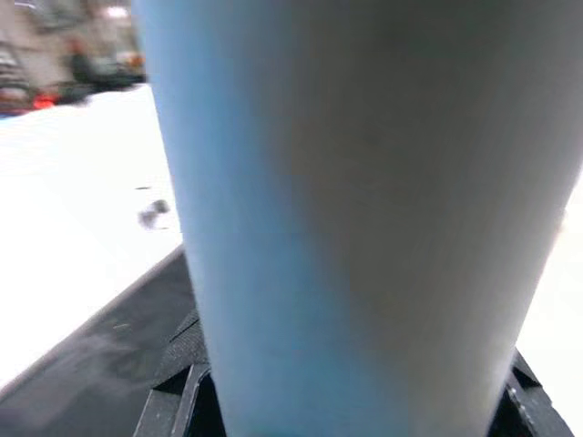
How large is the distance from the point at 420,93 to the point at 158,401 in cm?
6.2

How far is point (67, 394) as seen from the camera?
1.021 ft

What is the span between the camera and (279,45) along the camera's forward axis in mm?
36

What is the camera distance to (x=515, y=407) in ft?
0.202

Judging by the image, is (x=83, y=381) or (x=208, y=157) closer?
(x=208, y=157)

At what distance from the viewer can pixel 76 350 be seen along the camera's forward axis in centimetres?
35.5

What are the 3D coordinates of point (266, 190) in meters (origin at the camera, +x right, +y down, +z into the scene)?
(-0.003, -0.003, 0.043)

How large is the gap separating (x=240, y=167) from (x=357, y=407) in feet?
0.126

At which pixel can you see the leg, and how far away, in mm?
(364, 209), 40 mm

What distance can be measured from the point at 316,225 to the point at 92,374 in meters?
0.361

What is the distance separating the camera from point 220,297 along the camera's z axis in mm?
54

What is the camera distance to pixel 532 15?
0.111ft

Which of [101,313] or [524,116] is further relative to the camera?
[101,313]

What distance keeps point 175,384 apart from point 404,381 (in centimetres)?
3.9

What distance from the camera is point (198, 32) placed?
0.125 ft

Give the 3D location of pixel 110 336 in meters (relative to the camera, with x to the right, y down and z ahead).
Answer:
(-0.178, 0.119, 0.360)

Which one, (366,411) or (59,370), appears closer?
(366,411)

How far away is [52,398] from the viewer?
0.311 meters
